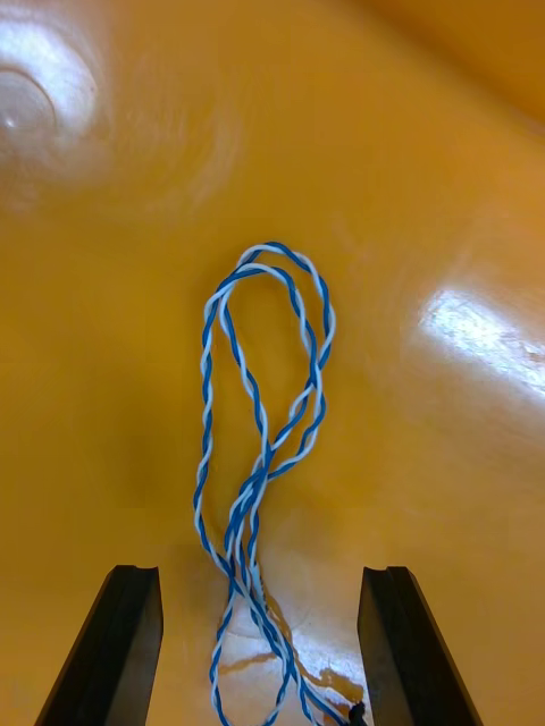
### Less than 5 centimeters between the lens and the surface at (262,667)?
no

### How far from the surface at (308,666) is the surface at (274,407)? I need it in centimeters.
Approximately 8 centimeters.

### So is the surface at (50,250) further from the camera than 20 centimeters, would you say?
no

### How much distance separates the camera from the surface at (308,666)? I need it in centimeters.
Around 13 centimeters.

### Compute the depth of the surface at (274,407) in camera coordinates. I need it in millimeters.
The surface at (274,407) sits about 112 millimeters away.

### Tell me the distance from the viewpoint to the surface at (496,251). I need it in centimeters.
The camera is 10 centimeters from the surface at (496,251).

